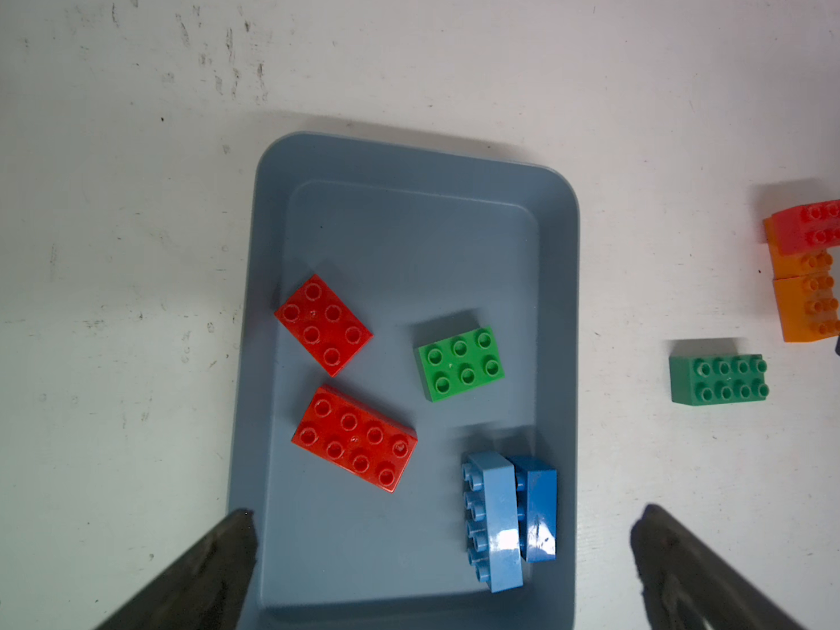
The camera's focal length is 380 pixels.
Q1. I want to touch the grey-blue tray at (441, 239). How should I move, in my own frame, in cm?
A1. Left by 0.5 centimeters, up by 1.1 centimeters and forward by 18.7 centimeters.

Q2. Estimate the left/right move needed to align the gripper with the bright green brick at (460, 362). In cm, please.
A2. Right by 0.7 centimeters.

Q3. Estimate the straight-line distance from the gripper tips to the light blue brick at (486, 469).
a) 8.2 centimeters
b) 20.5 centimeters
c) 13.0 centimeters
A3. c) 13.0 centimeters

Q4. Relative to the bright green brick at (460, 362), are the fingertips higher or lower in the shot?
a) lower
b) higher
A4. a) lower

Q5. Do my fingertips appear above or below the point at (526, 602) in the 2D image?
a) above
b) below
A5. a) above

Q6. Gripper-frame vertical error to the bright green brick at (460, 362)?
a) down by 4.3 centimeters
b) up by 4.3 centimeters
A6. a) down by 4.3 centimeters

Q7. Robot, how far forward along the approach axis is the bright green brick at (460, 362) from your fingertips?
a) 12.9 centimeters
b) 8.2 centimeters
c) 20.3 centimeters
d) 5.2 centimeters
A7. a) 12.9 centimeters

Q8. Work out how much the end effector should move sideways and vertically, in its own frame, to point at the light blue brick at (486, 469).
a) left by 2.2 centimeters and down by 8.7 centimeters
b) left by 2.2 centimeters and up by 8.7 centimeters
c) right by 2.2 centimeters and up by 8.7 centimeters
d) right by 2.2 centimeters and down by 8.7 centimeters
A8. d) right by 2.2 centimeters and down by 8.7 centimeters

